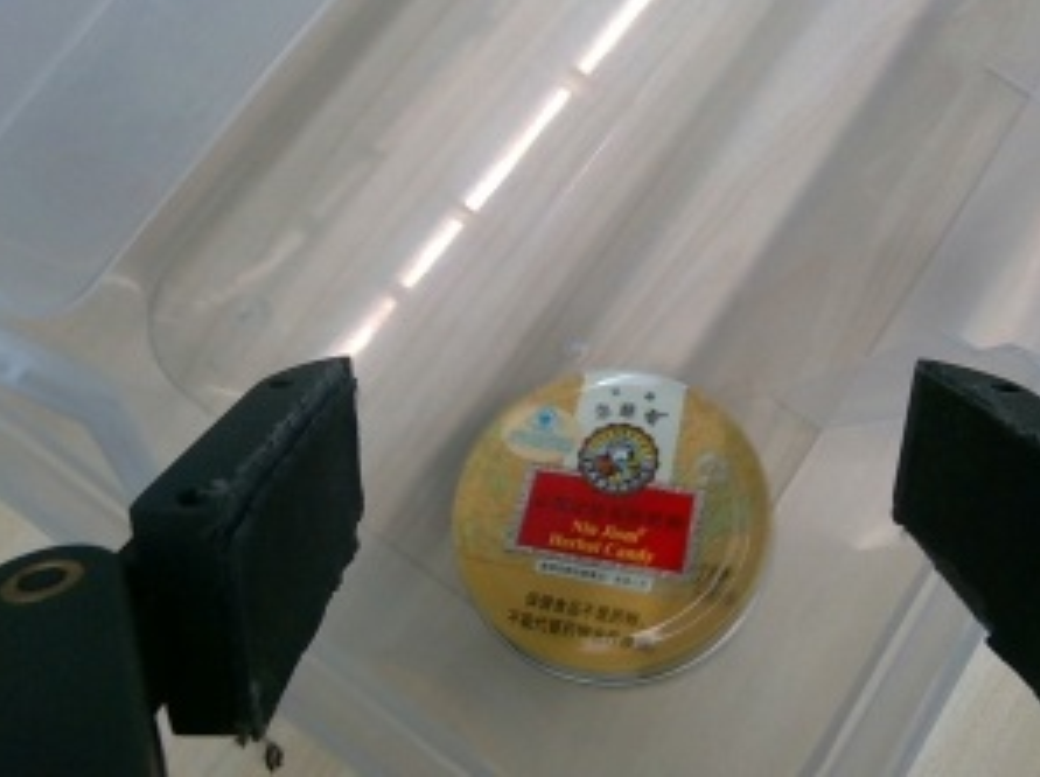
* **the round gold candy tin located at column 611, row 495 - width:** 2.9 inches
